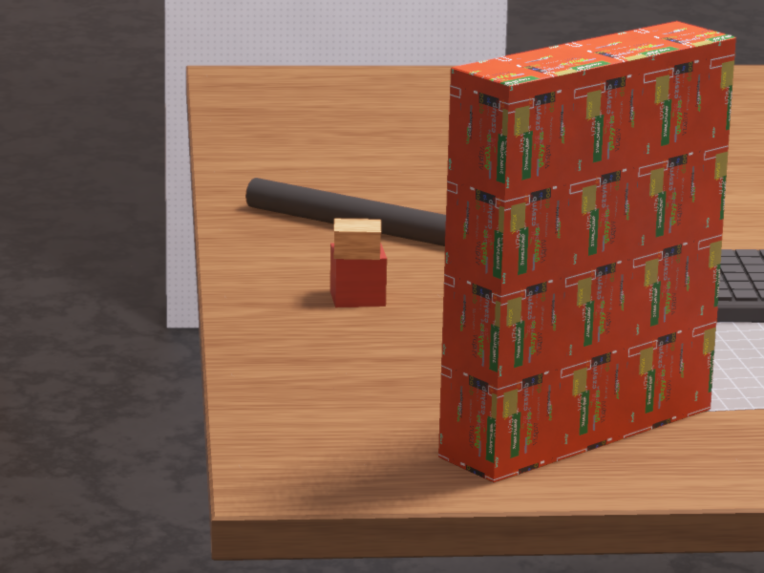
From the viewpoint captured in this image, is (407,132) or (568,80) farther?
(407,132)

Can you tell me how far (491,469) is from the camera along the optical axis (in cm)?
166.8

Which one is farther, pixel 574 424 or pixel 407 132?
pixel 407 132

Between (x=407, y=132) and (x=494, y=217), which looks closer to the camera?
(x=494, y=217)

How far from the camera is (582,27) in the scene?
5.531 m

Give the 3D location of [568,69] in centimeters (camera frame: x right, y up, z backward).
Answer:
(11.3, 13.2, -162.1)

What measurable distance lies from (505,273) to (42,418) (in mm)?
1911

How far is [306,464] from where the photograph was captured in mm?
1692

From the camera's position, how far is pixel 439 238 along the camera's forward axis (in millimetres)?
2096

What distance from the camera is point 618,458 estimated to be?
171.2cm

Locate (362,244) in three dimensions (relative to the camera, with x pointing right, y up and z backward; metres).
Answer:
(-0.014, 0.030, -1.955)

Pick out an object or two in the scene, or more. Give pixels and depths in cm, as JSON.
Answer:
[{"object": "block", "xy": [357, 239], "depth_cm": 195.3}]

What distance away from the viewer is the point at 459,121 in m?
1.624

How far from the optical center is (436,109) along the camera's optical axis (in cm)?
249.1

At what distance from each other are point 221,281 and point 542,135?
0.470 m

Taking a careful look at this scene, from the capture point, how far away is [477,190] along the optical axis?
1.625 meters

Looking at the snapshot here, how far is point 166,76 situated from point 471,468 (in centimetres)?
204.3

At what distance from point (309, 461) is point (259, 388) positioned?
0.429 feet
